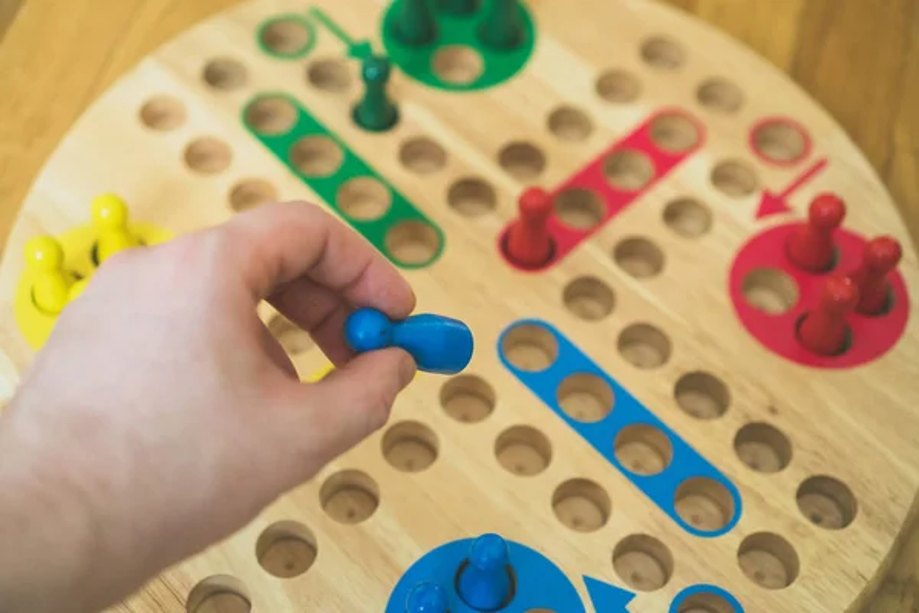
Input: Which is nearest the camera out of the blue pawn near x=414, y=339 and the red pawn near x=829, y=317?
Output: Looks like the blue pawn.
Input: Depth reading at the green pawn near x=376, y=97 (centimeters)?
Output: Approximately 67.6 cm.
Input: Which is farther away in this picture, the point at x=371, y=40 or the point at x=795, y=460?
Output: That would be the point at x=371, y=40.
Input: i need the depth for the yellow pawn near x=48, y=275
(Unit: centimeters)
Output: Close to 62.0 cm.
Input: Calculate the distance from the point at x=553, y=45 to the red pawn near x=829, y=317. (Unit: centimeters)
Output: Best guess: 18.4 cm.
Input: How far does the point at x=553, y=45 lie from the point of view of this shot (centimeters)?
Output: Looks like 71.0 cm.
